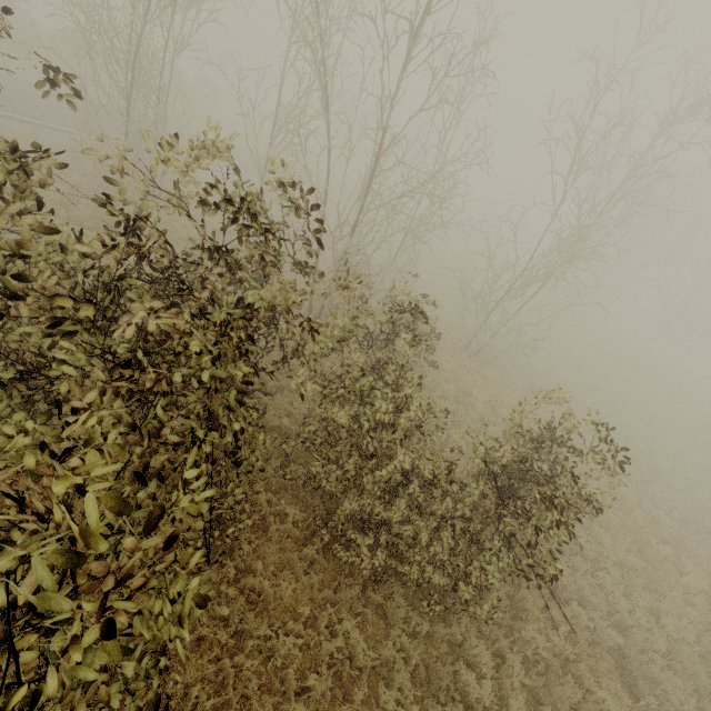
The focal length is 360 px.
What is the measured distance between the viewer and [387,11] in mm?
8438

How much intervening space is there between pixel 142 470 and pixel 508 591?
896 centimetres

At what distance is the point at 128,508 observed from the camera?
45.4 inches

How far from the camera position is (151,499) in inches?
98.1

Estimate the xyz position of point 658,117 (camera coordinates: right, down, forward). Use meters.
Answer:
(10.58, -8.33, 12.43)

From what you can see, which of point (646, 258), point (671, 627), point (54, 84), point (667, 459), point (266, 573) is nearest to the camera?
point (54, 84)

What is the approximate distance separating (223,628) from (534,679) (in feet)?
20.0

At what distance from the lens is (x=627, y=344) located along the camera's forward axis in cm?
2906

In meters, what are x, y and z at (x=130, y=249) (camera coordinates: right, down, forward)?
(-2.23, -1.05, 3.52)

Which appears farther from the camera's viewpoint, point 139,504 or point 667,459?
point 667,459

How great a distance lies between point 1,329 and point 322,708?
695 cm

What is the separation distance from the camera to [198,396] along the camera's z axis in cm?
361

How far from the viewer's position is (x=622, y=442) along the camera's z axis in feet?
49.8

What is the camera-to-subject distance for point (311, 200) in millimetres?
24859

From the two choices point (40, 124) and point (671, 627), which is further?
point (40, 124)

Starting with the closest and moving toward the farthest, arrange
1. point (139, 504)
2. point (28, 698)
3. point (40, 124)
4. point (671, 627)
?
point (28, 698) < point (139, 504) < point (671, 627) < point (40, 124)

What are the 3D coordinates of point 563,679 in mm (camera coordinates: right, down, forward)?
(4113, 6394, 7020)

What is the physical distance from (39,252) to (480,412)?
42.7ft

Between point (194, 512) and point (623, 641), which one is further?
point (623, 641)

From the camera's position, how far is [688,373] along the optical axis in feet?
96.2

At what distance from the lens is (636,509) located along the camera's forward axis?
473 inches
